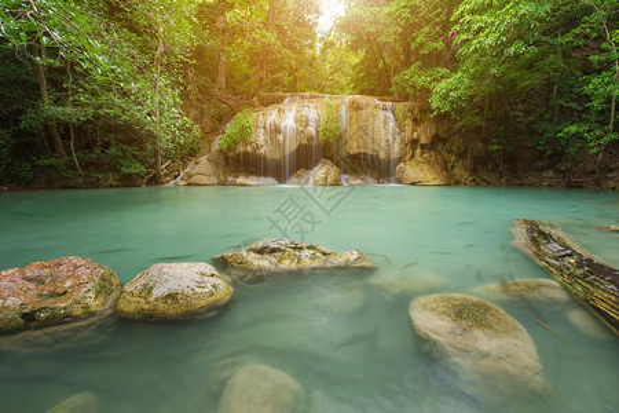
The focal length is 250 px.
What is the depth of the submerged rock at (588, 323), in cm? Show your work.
Endpoints: (571, 309), (607, 339)
Real size ≈ 30.0 cm
Apparent size = sqrt((607 - 571)^2 + (339 - 309)^2) = 47 px
Depth = focal length * real size / apparent size = 250 * 30.0 / 47 = 159.6 cm
